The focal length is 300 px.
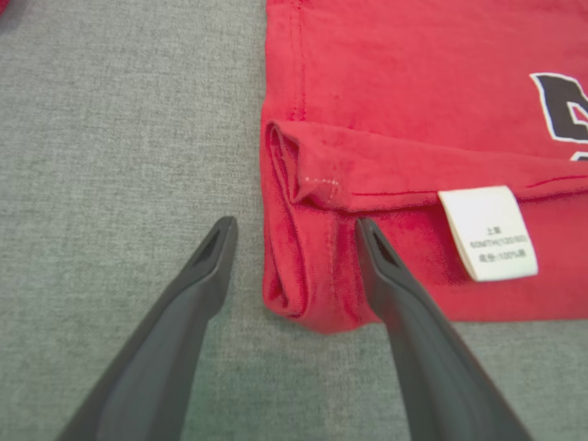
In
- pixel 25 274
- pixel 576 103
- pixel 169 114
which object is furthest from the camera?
pixel 576 103

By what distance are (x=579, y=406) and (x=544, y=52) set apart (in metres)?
0.178

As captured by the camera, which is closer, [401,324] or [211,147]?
[401,324]

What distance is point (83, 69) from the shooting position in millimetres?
117

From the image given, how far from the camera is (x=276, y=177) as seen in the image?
10.7 cm

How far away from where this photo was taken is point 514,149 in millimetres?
135

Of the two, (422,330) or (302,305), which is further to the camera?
(302,305)

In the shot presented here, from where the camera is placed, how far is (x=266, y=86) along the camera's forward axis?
12.7 cm

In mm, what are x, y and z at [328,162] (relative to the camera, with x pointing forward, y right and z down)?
(101, 12, -20)

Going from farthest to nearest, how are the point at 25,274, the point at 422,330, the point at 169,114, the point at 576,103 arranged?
the point at 576,103 > the point at 169,114 > the point at 25,274 > the point at 422,330

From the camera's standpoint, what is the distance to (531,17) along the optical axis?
17.5 centimetres

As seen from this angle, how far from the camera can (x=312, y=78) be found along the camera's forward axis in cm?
12.6

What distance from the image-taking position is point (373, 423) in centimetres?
9.6

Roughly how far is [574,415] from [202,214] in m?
0.153

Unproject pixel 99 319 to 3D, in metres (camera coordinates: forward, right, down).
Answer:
(0.090, -0.060, 0.031)

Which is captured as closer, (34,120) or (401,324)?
(401,324)

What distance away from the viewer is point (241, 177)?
11.1 cm

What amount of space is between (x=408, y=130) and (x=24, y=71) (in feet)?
0.532

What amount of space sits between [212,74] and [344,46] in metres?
0.064

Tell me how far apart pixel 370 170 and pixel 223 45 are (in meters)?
0.089

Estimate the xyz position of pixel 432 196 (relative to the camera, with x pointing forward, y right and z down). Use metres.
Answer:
(0.110, 0.051, -0.009)

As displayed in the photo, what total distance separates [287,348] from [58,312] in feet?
0.236

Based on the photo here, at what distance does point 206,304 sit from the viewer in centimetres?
7.7
